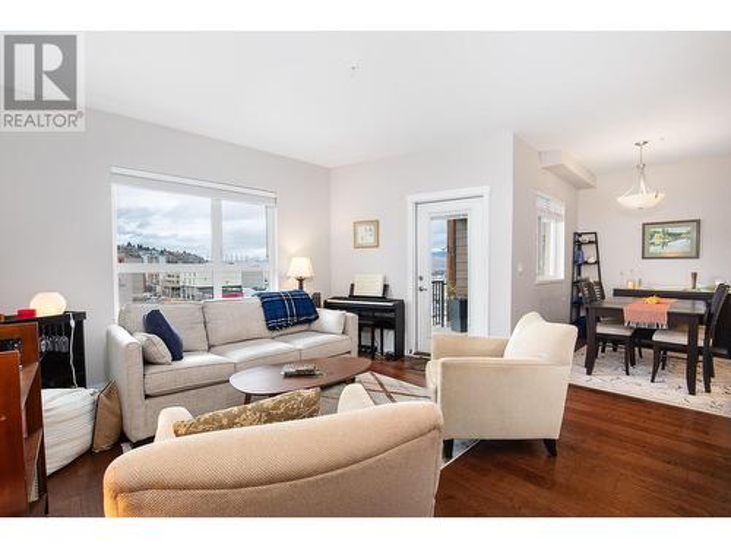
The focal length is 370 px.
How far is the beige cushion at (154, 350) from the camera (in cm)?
252.3
